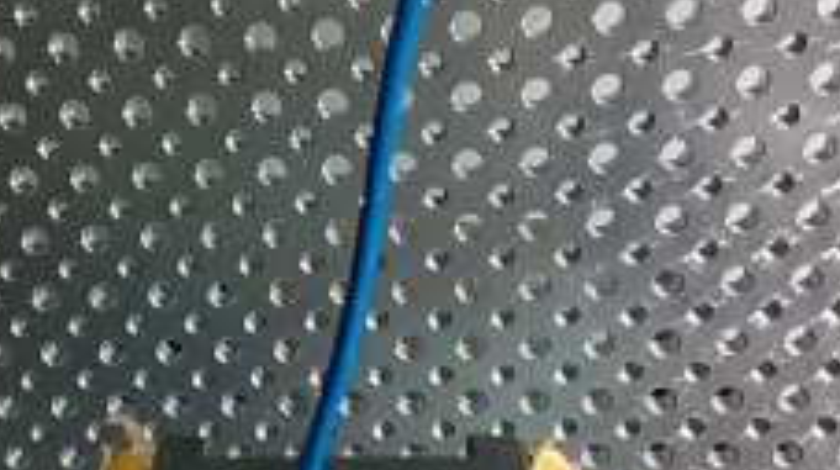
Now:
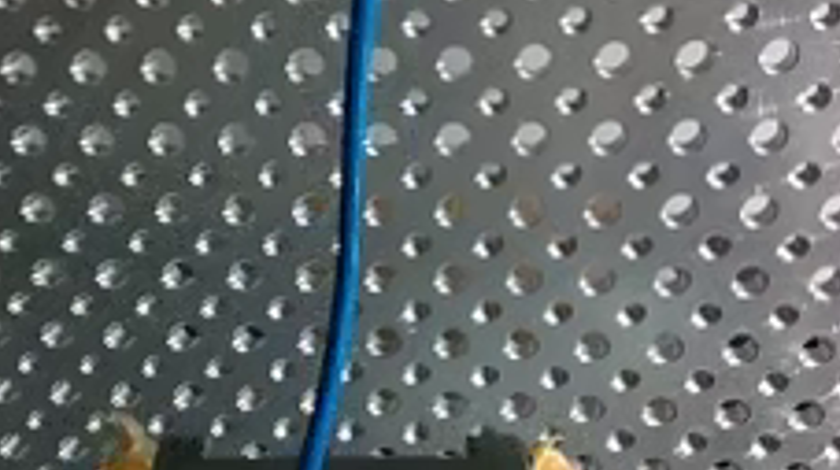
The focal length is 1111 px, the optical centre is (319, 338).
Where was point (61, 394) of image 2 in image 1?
[14, 459]
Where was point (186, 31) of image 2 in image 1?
[107, 147]
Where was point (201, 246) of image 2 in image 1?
[130, 326]
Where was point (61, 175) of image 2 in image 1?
[4, 271]
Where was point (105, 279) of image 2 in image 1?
[48, 358]
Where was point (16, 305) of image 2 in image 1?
out of view
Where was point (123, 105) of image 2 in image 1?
[56, 210]
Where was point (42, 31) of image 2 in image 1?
out of view
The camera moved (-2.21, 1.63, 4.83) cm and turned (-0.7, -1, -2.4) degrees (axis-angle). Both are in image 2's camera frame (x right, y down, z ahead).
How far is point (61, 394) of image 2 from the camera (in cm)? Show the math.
In image 1: (14, 459)
Lens distortion: small
Without the rotation = (14, 459) rotated by (0.7, 1, 2.4) degrees = (31, 432)
Disparity in y = 432 - 394 = 38 px
Pixels from centre = 432 - 338 = 94 px
Depth = (focal length * move down - pixels from centre * move ahead) / disparity = (1111 * 1.63 - 94 * 4.83) / 38 = (1810.93 - 454.02) / 38 = 1356.91 / 38 = 35.7 cm
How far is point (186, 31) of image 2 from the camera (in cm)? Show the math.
In image 1: (107, 147)
Lens distortion: small
Without the rotation = (107, 147) rotated by (0.7, 1, 2.4) degrees = (135, 125)
Disparity in y = 125 - 31 = 94 px
Pixels from centre = 125 - 338 = -213 px
Depth = (focal length * move down - pixels from centre * move ahead) / disparity = (1111 * 1.63 - (-213) * 4.83) / 94 = (1810.93 - (-1028.79)) / 94 = 2839.72 / 94 = 30.2 cm
